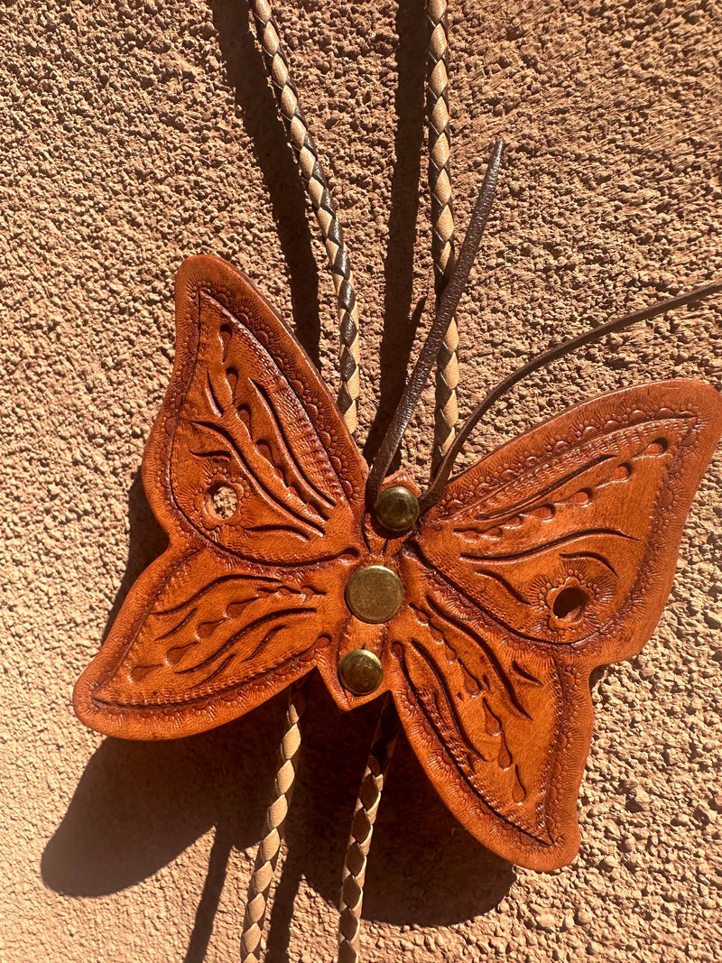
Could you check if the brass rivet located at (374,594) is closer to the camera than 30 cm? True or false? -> true
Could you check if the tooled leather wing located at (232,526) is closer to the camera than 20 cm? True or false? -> true
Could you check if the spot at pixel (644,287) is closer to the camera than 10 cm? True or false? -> false
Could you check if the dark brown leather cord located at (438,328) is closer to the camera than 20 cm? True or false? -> true
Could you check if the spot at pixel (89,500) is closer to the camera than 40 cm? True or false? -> true
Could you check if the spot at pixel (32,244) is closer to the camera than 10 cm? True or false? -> false
